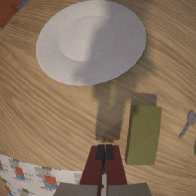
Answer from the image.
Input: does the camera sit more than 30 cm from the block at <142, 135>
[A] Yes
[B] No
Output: [B] No
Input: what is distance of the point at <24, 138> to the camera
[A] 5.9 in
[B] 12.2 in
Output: [A] 5.9 in
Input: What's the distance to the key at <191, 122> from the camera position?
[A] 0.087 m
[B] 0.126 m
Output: [B] 0.126 m
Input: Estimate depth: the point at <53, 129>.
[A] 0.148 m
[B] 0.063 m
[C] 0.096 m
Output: [A] 0.148 m
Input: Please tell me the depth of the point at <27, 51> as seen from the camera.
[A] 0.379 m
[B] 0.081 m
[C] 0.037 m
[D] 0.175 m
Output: [D] 0.175 m
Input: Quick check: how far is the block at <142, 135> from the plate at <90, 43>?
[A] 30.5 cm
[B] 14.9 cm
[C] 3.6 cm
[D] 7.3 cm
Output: [B] 14.9 cm
